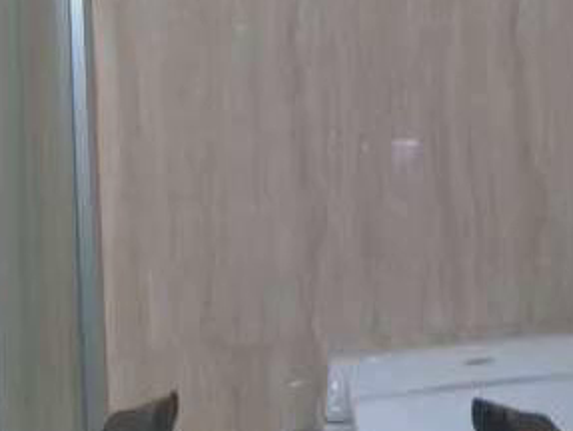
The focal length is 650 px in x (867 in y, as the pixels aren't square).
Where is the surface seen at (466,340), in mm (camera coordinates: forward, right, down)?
(1099, 307, 162)

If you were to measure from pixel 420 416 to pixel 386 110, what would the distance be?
1.468ft

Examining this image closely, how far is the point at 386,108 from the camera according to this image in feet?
3.660

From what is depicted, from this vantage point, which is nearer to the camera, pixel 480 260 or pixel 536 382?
pixel 536 382

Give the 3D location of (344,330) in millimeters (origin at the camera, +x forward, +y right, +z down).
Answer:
(1095, 97, 148)

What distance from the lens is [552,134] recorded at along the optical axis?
1.118 meters

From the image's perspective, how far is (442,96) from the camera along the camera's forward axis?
1118mm

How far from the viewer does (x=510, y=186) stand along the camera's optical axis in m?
1.112

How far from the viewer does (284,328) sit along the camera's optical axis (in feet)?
3.586

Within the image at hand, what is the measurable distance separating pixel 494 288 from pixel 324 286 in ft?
0.964

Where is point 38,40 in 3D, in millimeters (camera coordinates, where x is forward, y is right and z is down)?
(1051, -402, -211)

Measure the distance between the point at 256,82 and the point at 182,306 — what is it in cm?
31.3

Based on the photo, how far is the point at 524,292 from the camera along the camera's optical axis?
1103 mm

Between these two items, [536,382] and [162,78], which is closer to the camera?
[536,382]

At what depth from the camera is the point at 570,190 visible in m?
1.114

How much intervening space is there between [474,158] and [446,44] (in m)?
0.157

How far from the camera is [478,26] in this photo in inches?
44.33

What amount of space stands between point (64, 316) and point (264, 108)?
41.5 cm

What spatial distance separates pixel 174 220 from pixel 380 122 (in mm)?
374

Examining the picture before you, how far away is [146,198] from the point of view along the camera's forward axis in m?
1.104
